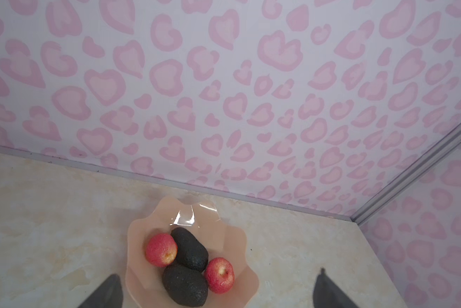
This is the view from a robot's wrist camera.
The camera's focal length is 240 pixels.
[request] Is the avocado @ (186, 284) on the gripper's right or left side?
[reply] left
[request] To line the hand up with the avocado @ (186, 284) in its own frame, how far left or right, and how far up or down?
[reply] left by 4.7 cm, then down by 27.4 cm
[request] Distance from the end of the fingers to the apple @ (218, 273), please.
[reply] around 36.1 cm
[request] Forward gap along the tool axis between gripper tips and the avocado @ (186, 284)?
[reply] around 20.1 cm
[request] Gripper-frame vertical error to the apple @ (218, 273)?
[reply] down by 28.2 cm
